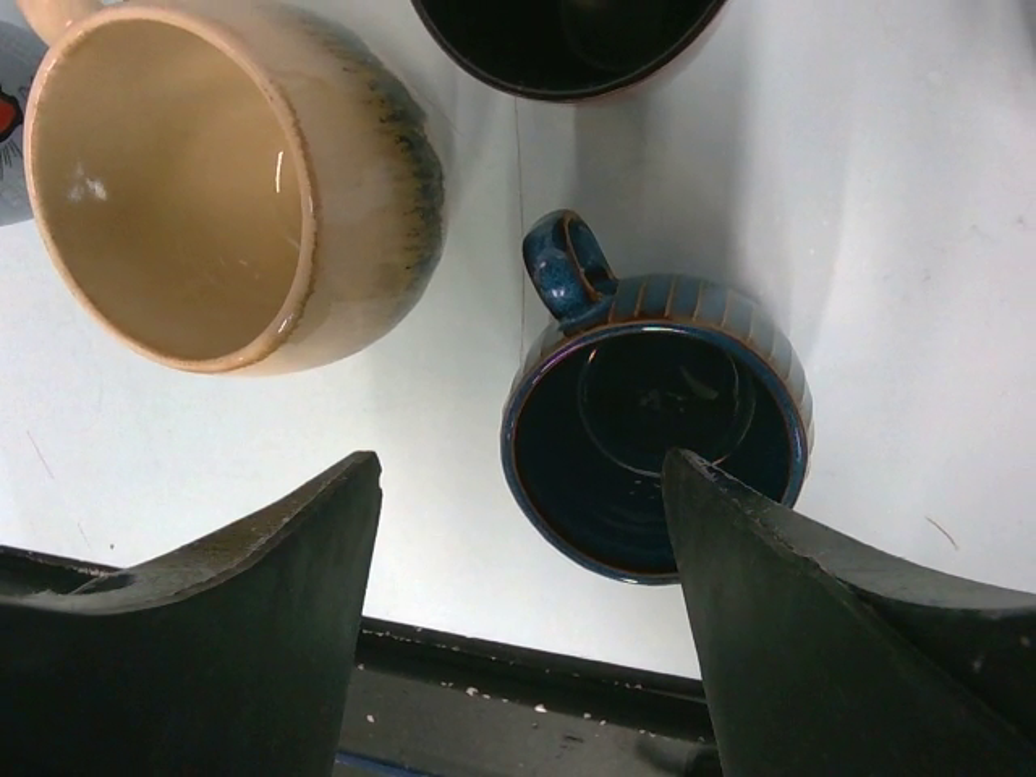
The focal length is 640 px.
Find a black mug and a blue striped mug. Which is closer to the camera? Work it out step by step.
Black mug: pixel (591, 41), depth ≈ 18.5 cm
Blue striped mug: pixel (649, 365), depth ≈ 21.0 cm
Compare the depths: 18.5 < 21.0
Closer to the camera: black mug
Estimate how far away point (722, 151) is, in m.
0.189
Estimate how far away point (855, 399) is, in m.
0.200
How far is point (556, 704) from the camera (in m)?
0.273
